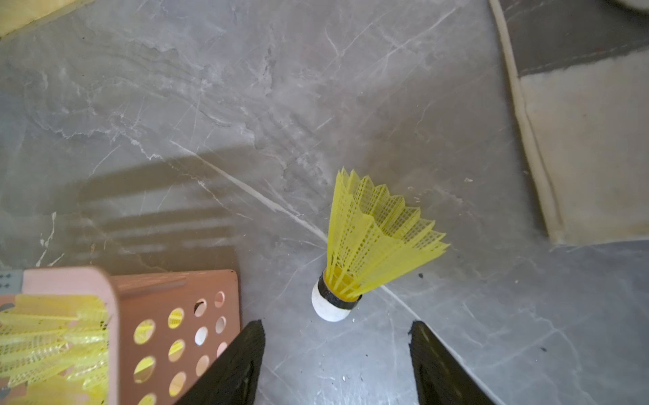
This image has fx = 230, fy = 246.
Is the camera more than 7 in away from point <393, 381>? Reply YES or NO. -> NO
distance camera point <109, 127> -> 23 cm.
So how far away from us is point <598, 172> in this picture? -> Looks like 12 cm.
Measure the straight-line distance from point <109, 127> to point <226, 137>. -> My estimate is 14 cm.
